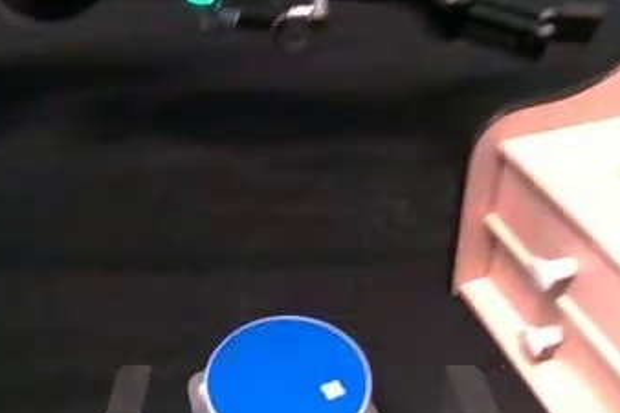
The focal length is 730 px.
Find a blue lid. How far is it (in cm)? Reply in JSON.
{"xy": [288, 379], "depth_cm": 23.5}
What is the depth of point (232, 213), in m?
0.393
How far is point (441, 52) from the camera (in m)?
0.548
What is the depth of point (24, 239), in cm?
38.1
